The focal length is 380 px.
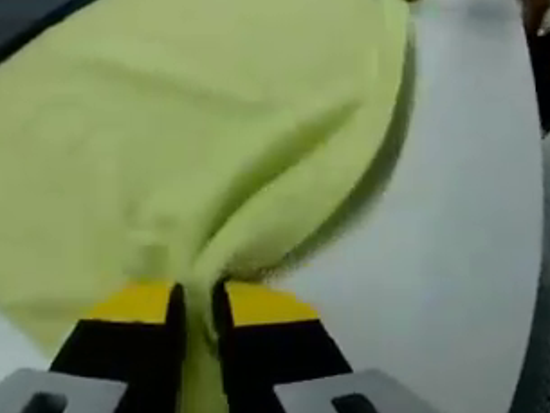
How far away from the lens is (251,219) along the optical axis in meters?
0.14

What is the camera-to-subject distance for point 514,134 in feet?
0.65

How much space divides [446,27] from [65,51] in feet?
0.92

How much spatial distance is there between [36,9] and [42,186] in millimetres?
177

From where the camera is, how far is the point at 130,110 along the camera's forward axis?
6.90 inches

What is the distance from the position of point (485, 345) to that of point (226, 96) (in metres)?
0.17

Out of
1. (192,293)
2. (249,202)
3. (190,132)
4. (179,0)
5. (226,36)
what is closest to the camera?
(192,293)

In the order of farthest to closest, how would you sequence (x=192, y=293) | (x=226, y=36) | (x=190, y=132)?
(x=226, y=36)
(x=190, y=132)
(x=192, y=293)

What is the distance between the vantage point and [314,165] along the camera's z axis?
16.2cm

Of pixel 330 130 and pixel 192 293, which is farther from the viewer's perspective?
pixel 330 130

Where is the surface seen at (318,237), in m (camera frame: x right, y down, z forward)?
(0.017, 0.012, 0.151)

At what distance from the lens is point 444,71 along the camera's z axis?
0.22 m

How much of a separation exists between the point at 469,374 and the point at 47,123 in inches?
8.68

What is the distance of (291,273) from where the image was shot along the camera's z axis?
141 mm

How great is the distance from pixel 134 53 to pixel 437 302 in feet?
0.68

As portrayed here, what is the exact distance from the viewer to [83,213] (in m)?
0.14

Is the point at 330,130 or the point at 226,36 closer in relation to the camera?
the point at 330,130

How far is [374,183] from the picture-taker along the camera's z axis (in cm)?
16.8

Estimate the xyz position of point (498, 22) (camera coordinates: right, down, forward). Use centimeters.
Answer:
(21.4, -14.7, 27.7)

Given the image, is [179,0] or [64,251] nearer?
[64,251]

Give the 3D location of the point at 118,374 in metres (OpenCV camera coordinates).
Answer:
(-0.031, 0.038, 0.072)

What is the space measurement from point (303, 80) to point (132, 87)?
0.306 feet

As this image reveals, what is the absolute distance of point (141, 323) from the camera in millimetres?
92
